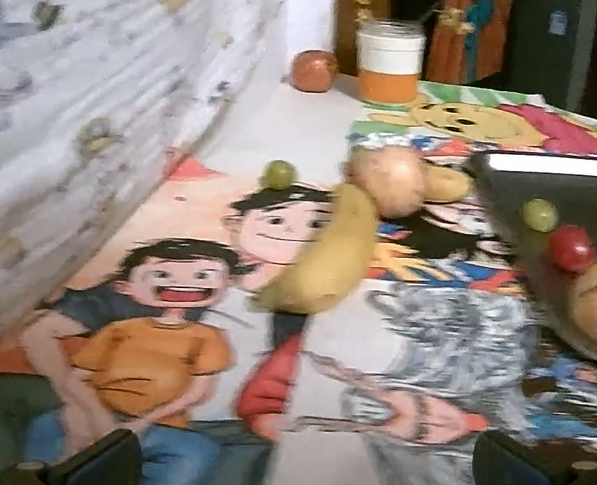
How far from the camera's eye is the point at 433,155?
50.0cm

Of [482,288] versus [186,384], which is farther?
[482,288]

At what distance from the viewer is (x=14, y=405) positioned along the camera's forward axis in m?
0.199

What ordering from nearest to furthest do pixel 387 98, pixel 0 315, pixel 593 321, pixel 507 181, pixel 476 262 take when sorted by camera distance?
pixel 0 315 → pixel 593 321 → pixel 476 262 → pixel 507 181 → pixel 387 98

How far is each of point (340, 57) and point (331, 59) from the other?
0.221ft

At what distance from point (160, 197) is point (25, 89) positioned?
0.185 m

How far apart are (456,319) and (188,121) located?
253 millimetres

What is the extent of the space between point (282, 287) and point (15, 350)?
0.142 metres

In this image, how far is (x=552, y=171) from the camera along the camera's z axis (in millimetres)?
473

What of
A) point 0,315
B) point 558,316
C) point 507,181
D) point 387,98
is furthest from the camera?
point 387,98

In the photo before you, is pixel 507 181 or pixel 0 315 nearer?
pixel 0 315

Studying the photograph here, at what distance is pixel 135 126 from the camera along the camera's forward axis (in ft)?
0.979

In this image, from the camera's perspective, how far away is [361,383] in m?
0.228

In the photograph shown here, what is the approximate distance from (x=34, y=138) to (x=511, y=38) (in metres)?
1.617

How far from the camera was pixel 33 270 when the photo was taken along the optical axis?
225mm

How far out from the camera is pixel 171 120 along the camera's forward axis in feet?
1.162

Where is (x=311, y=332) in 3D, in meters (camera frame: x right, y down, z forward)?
(0.006, 0.044, 0.255)

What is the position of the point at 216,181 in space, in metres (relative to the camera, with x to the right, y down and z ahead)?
(-0.067, -0.050, 0.422)

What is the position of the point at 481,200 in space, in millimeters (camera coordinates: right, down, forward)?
(152, -37, 415)

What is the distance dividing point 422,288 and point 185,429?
161mm

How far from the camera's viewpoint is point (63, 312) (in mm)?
259

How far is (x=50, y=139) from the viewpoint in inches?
8.72
